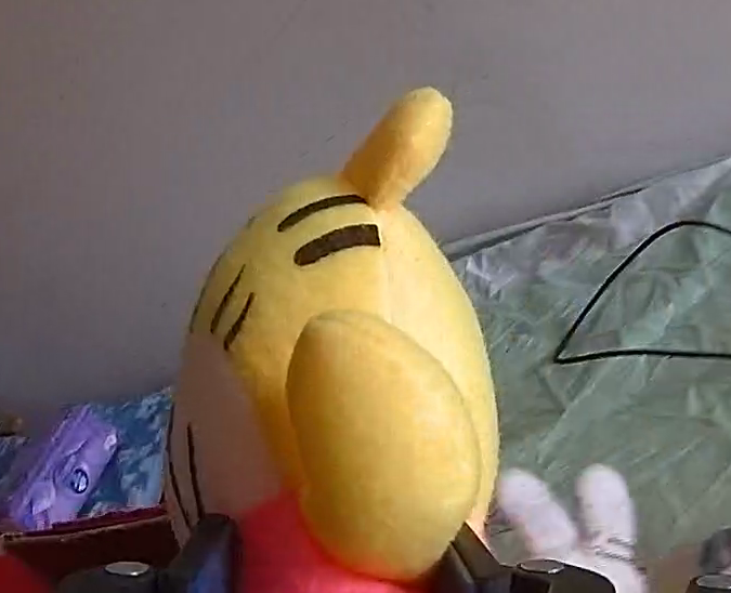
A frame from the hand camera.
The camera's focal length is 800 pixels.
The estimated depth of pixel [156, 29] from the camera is 69 cm.
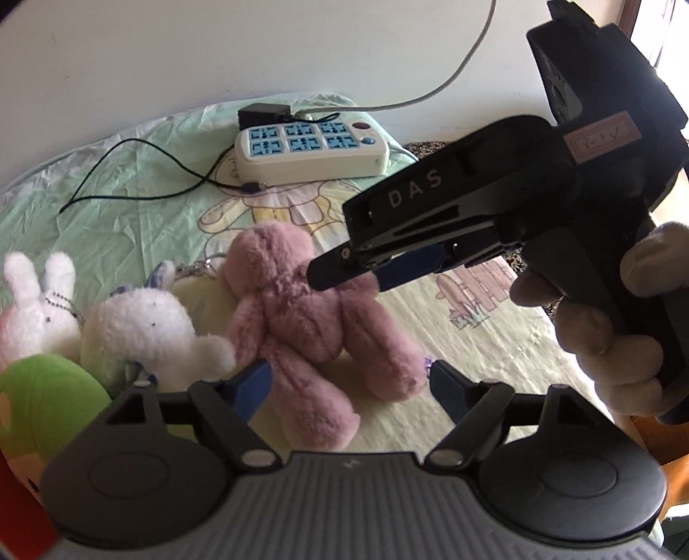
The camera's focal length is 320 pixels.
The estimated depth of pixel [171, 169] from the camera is 32 cm.
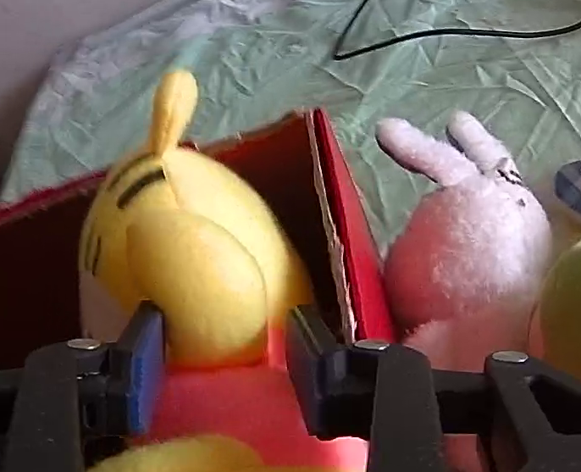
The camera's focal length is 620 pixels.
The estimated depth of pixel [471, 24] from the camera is 43 cm.
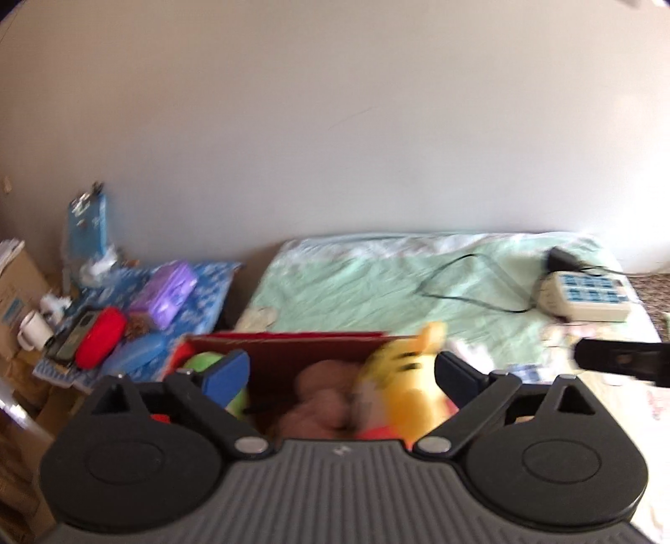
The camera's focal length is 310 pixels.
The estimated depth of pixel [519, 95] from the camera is 45 cm.
